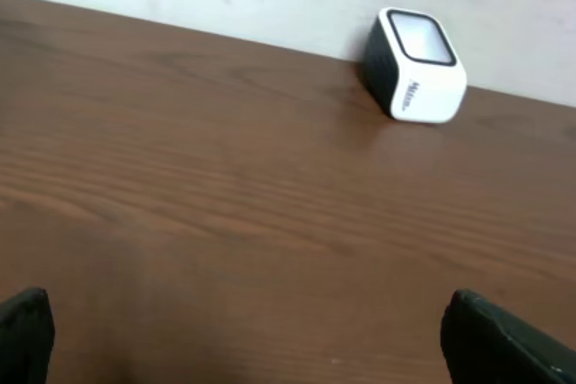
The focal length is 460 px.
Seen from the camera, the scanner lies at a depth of 47.5 centimeters.
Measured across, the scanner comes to 12.8 centimeters.
